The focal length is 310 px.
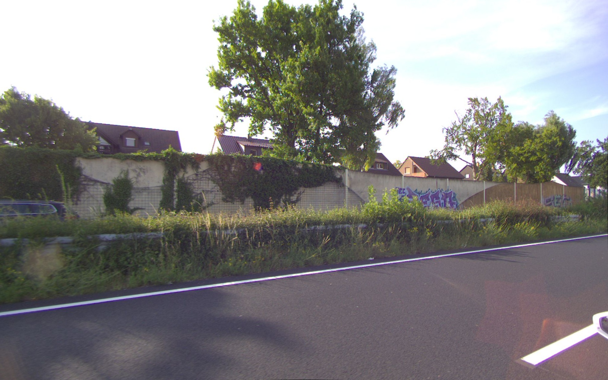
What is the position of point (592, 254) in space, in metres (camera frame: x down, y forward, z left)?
(1.56, 8.15, -7.48)

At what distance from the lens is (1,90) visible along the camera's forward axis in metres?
17.1

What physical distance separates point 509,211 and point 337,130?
47.5 ft

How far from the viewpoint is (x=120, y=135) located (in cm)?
3669

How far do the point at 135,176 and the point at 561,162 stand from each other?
5955cm

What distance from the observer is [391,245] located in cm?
805

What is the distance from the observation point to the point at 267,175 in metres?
20.1

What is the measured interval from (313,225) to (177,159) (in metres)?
12.3

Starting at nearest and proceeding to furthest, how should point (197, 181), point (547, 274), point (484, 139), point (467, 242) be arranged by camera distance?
point (547, 274) < point (467, 242) < point (197, 181) < point (484, 139)

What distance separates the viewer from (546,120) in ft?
155

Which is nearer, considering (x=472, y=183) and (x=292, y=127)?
(x=292, y=127)

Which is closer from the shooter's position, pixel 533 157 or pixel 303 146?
pixel 303 146

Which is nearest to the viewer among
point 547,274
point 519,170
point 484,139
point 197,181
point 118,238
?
point 118,238

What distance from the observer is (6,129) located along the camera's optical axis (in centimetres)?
1650

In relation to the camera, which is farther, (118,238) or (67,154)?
(67,154)

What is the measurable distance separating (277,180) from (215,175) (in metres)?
4.03

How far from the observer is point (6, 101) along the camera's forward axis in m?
15.9

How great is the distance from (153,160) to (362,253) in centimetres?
1389

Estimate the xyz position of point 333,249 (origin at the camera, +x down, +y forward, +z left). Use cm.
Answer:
(131, 741, -64)

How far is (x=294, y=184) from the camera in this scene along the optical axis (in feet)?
69.5

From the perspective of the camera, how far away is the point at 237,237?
6673 millimetres

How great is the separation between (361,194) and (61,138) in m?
20.9

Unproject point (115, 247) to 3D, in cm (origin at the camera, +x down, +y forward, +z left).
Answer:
(94, 555, 341)
